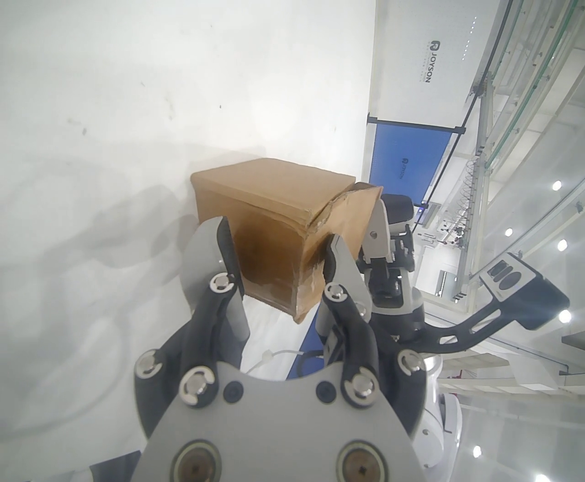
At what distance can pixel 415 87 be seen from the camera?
8.037 feet

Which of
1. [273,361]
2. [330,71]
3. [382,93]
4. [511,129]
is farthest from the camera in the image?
[511,129]

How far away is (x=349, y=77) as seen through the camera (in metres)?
0.306

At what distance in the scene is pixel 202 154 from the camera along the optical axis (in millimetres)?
132

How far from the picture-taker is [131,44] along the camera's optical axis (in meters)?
0.082

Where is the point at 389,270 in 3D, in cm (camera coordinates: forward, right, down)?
(18.2, 8.8, 2.5)

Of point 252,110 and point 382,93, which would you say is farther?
point 382,93

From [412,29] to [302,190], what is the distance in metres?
3.134

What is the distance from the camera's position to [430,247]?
6538 millimetres

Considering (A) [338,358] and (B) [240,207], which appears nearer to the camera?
(A) [338,358]

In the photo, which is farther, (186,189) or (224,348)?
(186,189)

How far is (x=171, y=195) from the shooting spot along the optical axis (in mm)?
123

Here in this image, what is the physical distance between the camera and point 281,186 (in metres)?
0.125

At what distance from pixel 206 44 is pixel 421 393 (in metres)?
0.179

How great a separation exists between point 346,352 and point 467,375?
8.234 m

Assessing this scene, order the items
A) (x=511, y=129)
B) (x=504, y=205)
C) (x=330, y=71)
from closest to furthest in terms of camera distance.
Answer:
1. (x=330, y=71)
2. (x=511, y=129)
3. (x=504, y=205)

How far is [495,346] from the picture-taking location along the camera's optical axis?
15.424 ft

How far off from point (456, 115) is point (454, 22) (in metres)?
0.976

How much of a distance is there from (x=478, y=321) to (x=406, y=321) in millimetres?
58

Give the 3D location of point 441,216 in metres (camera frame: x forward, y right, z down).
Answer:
(5.989, 4.400, -0.704)

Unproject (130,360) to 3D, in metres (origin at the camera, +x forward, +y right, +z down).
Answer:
(0.131, -0.096, 0.074)

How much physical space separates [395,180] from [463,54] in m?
1.862

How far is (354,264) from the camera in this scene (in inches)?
4.41
